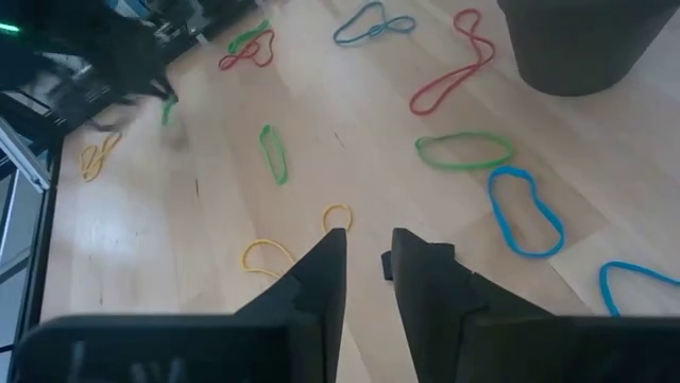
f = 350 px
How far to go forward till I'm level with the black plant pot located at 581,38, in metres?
0.137 m
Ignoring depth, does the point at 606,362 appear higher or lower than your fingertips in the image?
lower
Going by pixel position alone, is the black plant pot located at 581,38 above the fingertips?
yes
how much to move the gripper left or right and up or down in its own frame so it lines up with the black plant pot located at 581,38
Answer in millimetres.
139 mm to the right; 68 mm up
